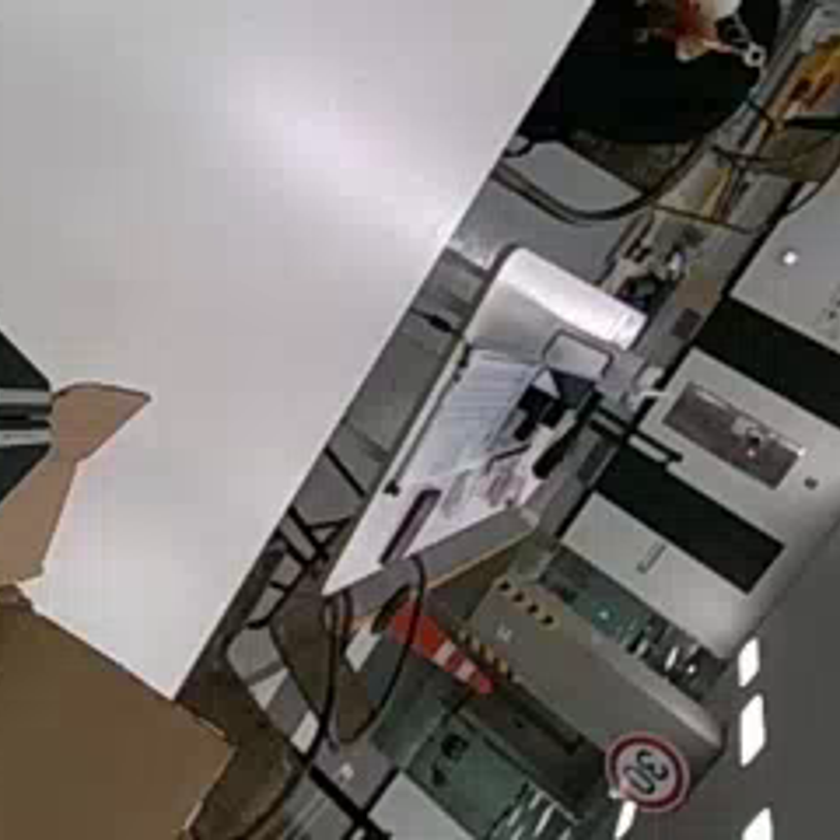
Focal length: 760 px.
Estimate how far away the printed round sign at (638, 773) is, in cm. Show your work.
True size ~ 42.6 cm
Opposite edges: (610, 773), (687, 773)
Apparent size = 687 - 610 = 77 px
Depth = focal length * true size / apparent size = 760 * 42.6 / 77 = 420.5 cm
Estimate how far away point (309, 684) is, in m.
2.00
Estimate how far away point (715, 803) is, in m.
6.23
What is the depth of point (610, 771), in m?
4.50
